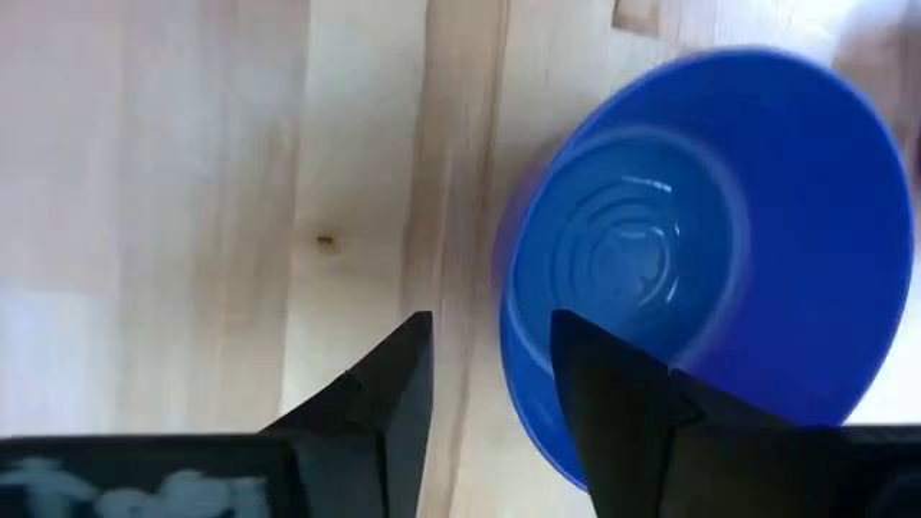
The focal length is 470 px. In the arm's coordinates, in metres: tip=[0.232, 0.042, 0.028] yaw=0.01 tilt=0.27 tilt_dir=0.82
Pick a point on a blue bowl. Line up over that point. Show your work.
Blue bowl: at (708, 222)
Spot straight below the gripper: (472, 301)
Offset right in the picture ≈ 0.079 m
Offset up in the picture ≈ 0.023 m
Picture right, in the arm's axes = (cos(yaw), sin(yaw)) = (cos(0.01), sin(0.01)) = (1.000, 0.010)
Picture up, in the arm's axes = (-sin(yaw), cos(yaw)) = (-0.010, 1.000)
Move = offset right × picture right + offset up × picture up = 0.079 × (1.000, 0.010) + 0.023 × (-0.010, 1.000) = (0.079, 0.024) m
Goal = tip + move = (0.232, 0.042) + (0.079, 0.024) = (0.311, 0.066) m
Distance to move = √(0.079² + 0.024²) = 0.083 m
Lined up already (within 0.02 m)? 0.083 ≥ 0.02, so no
